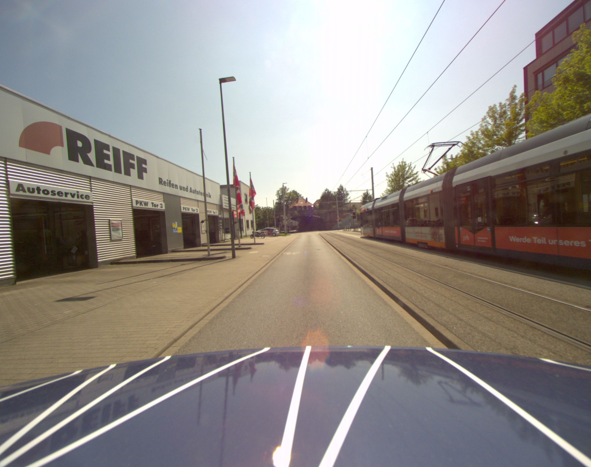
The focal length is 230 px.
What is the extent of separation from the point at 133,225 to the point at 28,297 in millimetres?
7303

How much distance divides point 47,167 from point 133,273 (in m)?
5.12

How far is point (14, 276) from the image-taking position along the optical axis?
28.1ft

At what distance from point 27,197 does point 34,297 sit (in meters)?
4.28

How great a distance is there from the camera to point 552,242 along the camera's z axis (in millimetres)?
4745

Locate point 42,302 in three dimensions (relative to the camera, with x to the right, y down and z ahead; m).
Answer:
(-6.48, 1.76, 6.47)

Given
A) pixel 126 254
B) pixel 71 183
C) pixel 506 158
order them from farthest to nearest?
pixel 126 254 > pixel 71 183 > pixel 506 158

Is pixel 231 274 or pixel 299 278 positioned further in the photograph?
pixel 231 274

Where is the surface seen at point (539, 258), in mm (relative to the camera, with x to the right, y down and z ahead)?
(5645, 569, 5072)

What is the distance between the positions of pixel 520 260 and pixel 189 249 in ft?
68.3

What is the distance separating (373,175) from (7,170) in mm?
34838

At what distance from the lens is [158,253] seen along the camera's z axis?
1740 centimetres

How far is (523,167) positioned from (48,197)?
15715 millimetres

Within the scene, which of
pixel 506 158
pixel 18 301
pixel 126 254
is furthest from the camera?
pixel 126 254

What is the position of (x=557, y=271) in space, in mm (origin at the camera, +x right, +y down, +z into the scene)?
(5629, 806, 4696)

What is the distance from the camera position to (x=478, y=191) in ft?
22.2

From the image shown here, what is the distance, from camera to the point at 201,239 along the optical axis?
22204 millimetres

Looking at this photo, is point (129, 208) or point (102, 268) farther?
point (129, 208)

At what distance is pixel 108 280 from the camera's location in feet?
29.8

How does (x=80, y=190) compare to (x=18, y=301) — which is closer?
(x=18, y=301)

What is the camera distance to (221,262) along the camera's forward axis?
11.9m

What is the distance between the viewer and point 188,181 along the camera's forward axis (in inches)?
799

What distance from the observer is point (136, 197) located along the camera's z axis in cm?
1433
